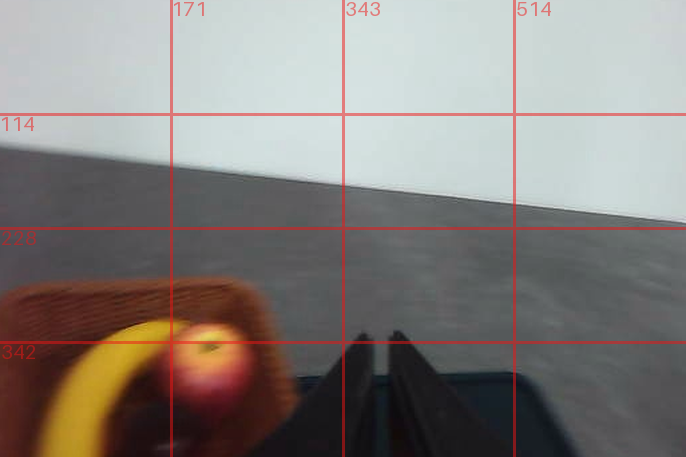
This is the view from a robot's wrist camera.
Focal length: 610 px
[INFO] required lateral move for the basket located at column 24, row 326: left
